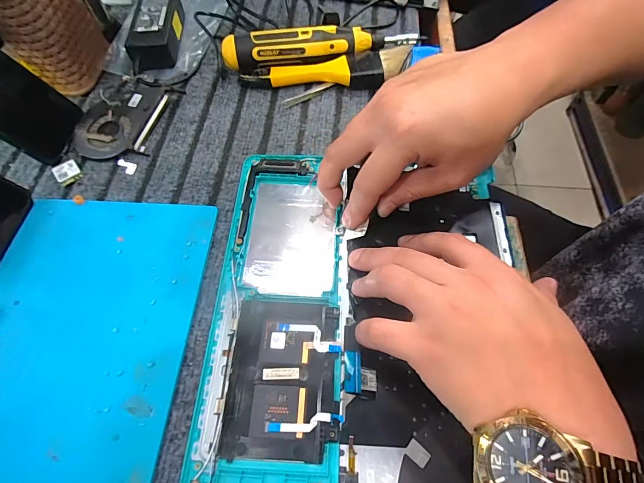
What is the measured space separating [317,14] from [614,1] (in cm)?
34.2

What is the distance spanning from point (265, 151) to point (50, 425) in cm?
27.4

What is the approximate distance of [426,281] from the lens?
218 mm

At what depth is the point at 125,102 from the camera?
1.244 feet

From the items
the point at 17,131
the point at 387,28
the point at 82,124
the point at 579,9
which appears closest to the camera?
the point at 579,9

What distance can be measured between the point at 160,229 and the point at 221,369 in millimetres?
137

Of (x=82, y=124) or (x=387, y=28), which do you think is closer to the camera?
(x=82, y=124)

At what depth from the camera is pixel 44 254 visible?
307mm

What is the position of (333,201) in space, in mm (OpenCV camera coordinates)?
(10, -35, 313)

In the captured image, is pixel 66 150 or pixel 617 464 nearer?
pixel 617 464

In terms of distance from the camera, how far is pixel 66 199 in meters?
0.33

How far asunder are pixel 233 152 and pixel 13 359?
0.24 meters

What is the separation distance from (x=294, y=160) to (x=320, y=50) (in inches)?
5.71

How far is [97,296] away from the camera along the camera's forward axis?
11.28 inches

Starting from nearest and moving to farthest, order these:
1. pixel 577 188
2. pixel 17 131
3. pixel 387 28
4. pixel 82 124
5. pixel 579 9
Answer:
pixel 579 9
pixel 17 131
pixel 82 124
pixel 387 28
pixel 577 188

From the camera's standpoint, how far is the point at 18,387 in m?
0.26

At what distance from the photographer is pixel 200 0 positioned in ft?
1.60

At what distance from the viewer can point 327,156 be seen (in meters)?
0.28

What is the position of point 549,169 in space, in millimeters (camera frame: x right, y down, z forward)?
(794, -250, 1260)

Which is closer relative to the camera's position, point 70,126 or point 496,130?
point 496,130

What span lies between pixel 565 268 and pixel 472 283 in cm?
14.9

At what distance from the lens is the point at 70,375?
258 mm

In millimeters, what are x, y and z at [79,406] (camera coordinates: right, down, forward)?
(-166, 113, 247)
